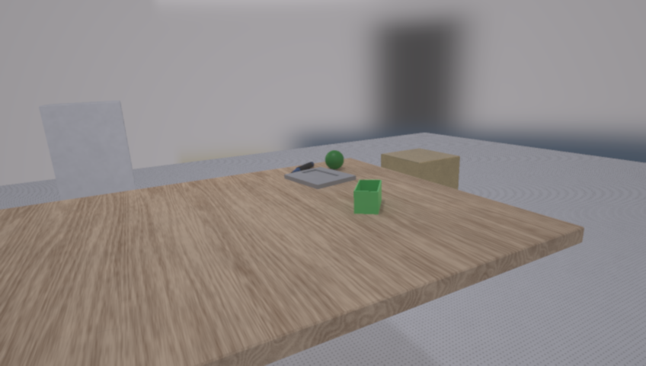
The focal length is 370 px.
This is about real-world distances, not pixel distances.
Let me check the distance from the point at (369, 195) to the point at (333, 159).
15 inches
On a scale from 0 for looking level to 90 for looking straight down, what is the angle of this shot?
15 degrees
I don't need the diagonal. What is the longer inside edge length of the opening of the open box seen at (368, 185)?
3 inches
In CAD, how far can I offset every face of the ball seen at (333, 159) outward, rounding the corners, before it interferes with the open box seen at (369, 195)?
11 inches
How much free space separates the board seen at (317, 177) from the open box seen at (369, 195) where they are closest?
5 inches
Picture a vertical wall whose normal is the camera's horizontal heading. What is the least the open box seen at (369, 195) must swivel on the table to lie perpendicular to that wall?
13 degrees
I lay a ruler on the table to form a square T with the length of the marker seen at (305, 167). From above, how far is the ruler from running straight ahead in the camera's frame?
62 degrees
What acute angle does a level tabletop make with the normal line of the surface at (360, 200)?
0 degrees
